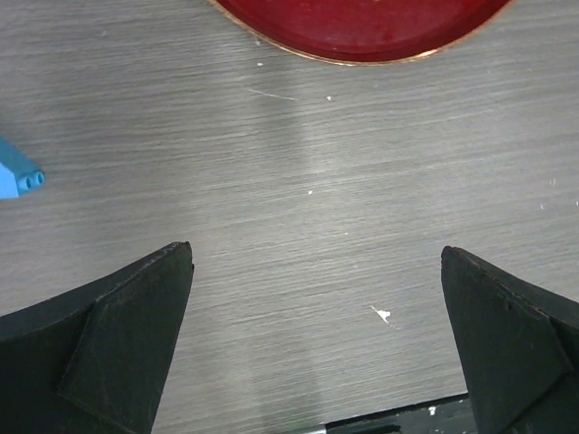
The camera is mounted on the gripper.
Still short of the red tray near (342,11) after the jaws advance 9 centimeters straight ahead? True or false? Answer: true
